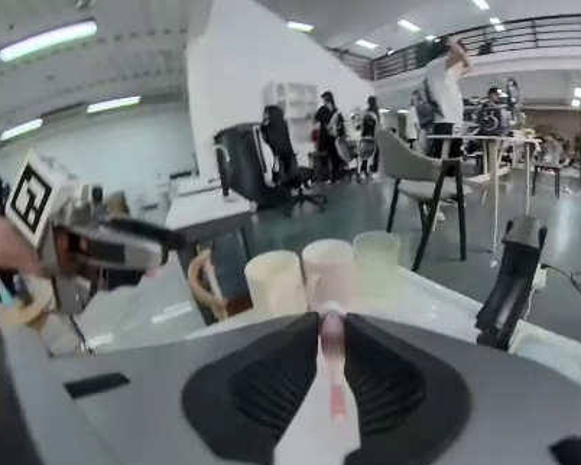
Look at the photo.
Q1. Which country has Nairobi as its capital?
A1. Kenya

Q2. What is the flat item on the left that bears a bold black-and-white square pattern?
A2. It appears to be a visual tracking marker.

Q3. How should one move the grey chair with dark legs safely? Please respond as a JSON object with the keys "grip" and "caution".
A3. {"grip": "Hold it firmly by the backrest or the seat frame", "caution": "Lift it rather than dragging it, and keep its legs clear of the nearby table"}

Q4. How far are the yellow cup @ (273, 280) and the point at (402, 202) from each other? Spell it out.
A4. two hundred forty-three centimetres

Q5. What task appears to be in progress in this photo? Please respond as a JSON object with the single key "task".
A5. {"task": "Using a gripper to handle a slender white and pink item near a row of pastel cups"}

